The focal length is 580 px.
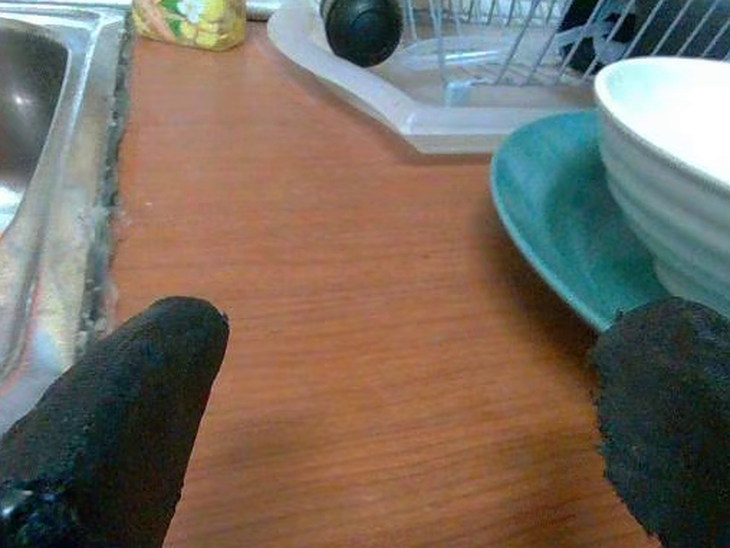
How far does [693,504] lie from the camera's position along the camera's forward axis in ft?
0.241

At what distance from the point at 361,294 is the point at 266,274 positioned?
0.113 feet

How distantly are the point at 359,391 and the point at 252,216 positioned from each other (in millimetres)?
102

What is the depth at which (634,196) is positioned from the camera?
181 mm

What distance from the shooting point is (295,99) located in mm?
356

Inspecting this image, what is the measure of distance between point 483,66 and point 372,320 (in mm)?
238

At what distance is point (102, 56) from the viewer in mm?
377

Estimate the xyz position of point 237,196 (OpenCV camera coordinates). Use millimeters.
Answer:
(-55, -33, 248)

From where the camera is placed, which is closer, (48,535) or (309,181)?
(48,535)

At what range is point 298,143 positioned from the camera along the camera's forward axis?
30.1cm

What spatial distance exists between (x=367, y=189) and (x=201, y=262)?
89 mm

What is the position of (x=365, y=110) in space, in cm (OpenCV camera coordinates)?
(0.0, -9.4, 33.1)

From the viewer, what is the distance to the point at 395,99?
12.03 inches

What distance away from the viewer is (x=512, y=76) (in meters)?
0.370

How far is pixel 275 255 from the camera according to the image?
21.4 centimetres

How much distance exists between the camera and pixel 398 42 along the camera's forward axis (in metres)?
0.346

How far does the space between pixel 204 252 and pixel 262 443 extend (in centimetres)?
8.9

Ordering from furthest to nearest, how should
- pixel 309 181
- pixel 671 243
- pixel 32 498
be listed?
pixel 309 181, pixel 671 243, pixel 32 498

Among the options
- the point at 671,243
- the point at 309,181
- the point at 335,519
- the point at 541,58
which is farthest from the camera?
the point at 541,58

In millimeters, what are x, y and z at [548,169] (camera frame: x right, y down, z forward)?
(77, -44, 242)

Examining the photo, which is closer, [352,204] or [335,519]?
[335,519]

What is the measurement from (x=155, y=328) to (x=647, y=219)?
0.157 m

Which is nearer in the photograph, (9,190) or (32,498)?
(32,498)
